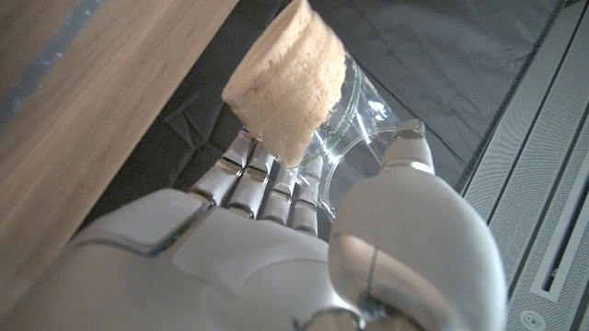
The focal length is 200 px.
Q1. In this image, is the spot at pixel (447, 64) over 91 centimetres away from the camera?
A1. no

